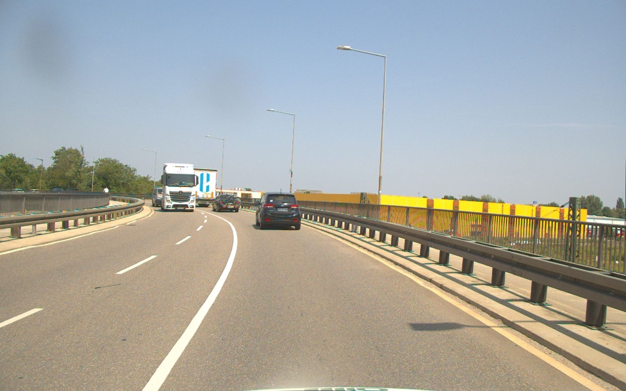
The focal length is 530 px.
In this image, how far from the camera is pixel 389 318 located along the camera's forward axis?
653 centimetres

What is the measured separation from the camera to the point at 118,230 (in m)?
20.6

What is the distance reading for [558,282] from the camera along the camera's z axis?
6365mm

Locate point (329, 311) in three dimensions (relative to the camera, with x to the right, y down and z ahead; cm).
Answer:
(15, 150, 698)

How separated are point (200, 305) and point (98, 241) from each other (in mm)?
9977

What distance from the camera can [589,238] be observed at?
1068 cm

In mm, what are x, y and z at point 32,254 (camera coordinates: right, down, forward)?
(-6890, 1432, 12675)

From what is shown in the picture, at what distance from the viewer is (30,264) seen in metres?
10.7

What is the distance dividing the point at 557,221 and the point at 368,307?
6813mm

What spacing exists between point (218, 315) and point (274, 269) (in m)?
4.05

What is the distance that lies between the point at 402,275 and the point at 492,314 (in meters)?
3.20

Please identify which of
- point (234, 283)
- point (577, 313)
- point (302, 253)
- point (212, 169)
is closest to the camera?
point (577, 313)

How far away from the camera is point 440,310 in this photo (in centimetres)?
703

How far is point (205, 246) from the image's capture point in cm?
1478

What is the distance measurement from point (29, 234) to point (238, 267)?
8999 mm

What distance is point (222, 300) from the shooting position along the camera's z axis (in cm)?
740

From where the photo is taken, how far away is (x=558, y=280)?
6.36m

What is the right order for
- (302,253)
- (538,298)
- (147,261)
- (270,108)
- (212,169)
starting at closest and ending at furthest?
(538,298) → (147,261) → (302,253) → (270,108) → (212,169)

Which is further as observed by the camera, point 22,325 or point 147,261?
point 147,261

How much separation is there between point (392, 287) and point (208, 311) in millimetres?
3422

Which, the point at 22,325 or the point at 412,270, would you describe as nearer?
the point at 22,325

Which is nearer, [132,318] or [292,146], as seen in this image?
[132,318]

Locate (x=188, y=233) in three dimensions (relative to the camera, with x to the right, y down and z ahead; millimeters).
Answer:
(-4686, 1421, 18989)
